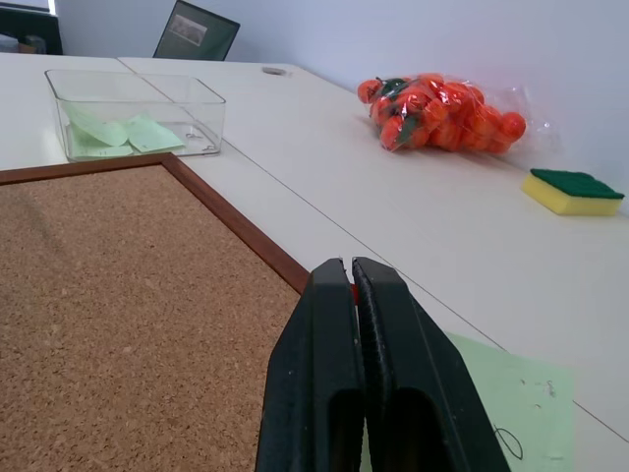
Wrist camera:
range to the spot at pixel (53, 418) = 14.6 cm
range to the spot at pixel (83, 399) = 15.4 cm
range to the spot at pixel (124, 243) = 24.1 cm
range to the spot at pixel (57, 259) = 21.7 cm
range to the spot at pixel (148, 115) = 35.5 cm
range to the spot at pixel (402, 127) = 50.4 cm
